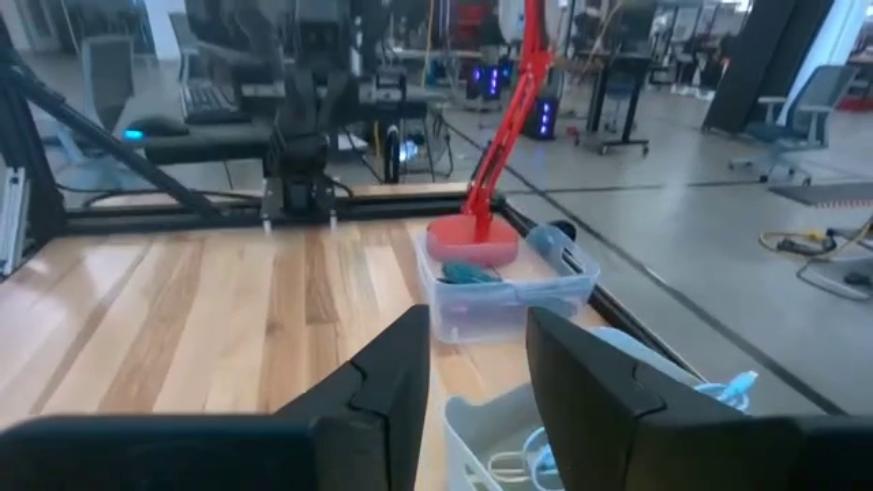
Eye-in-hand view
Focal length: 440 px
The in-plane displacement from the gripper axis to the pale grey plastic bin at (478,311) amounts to 3.1 cm right and 17.1 cm down.
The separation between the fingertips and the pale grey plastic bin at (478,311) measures 36.2 cm.
